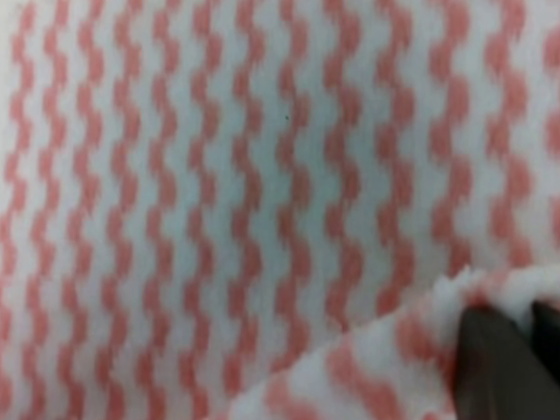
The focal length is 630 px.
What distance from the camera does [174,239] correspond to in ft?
0.613

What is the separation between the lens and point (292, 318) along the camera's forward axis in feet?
0.561

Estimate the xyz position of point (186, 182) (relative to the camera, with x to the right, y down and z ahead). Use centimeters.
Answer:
(-2.8, -0.8, 18.8)

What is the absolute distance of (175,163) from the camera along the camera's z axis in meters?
0.191

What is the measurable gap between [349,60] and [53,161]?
3.94 inches

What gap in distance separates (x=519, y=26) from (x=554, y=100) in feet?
0.070

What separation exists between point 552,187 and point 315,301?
2.56 inches

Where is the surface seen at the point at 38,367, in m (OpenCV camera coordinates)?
(-0.075, 0.049, 0.195)

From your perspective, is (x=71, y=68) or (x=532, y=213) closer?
(x=532, y=213)

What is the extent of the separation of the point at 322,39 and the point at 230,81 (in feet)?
0.097

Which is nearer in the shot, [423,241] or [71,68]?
[423,241]

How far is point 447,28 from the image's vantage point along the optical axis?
171mm

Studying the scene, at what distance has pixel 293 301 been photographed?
0.563 feet

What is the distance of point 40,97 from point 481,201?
0.144 meters

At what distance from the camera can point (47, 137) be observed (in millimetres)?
208

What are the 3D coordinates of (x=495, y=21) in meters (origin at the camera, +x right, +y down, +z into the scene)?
(0.055, -0.048, 0.167)

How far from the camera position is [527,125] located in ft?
0.524

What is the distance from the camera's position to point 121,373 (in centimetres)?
18.6

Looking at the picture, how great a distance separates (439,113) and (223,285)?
7.5 cm

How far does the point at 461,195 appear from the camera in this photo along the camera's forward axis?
0.162 meters
